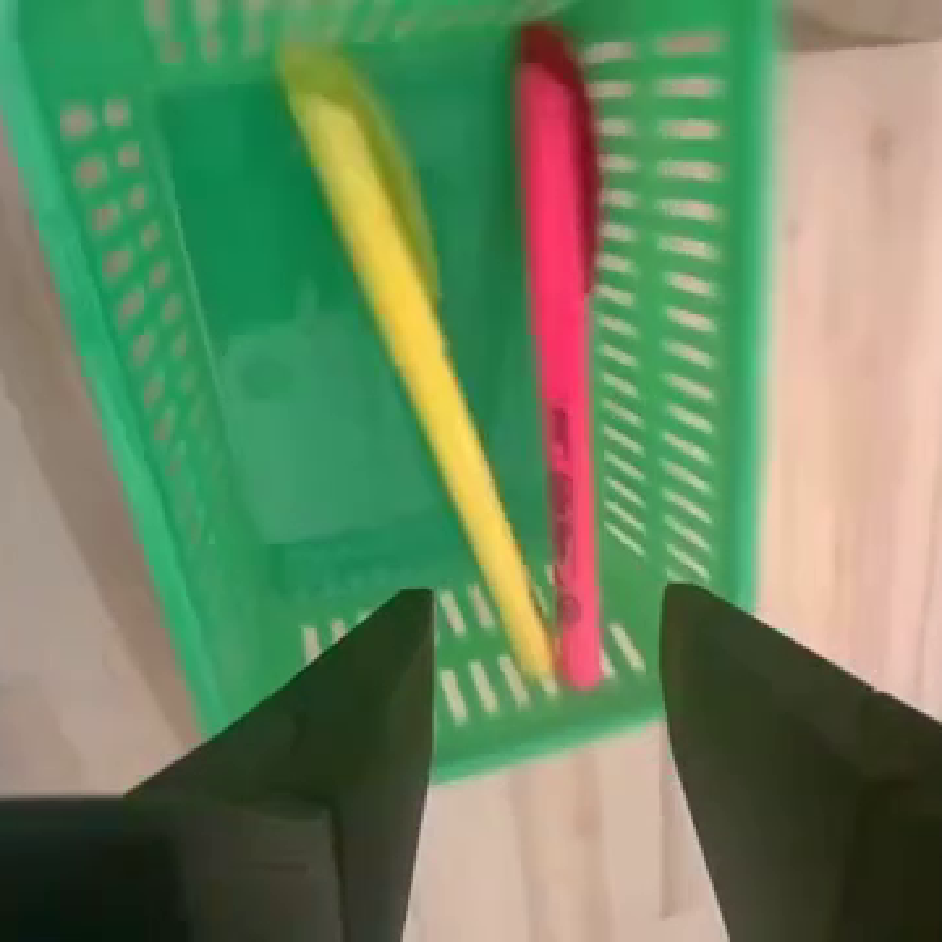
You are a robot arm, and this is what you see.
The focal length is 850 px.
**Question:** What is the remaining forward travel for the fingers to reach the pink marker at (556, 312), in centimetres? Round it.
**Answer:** About 8 cm

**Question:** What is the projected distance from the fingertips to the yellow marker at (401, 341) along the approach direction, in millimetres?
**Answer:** About 75 mm

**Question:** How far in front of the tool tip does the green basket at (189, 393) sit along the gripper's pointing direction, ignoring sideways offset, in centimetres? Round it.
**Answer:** About 6 cm

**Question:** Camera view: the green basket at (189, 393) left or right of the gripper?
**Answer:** Left

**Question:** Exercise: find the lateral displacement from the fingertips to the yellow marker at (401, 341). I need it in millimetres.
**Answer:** 25 mm to the left

